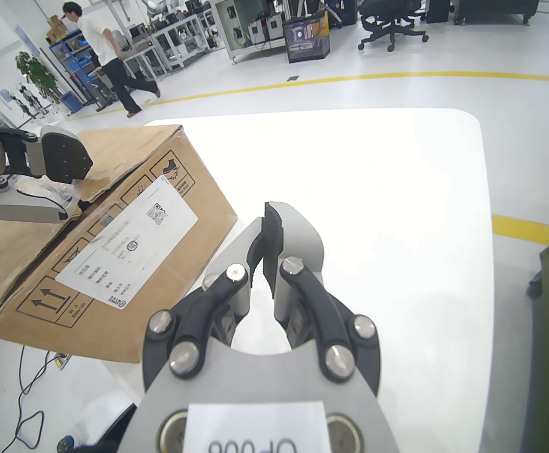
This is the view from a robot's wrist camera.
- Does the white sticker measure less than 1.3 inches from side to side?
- No
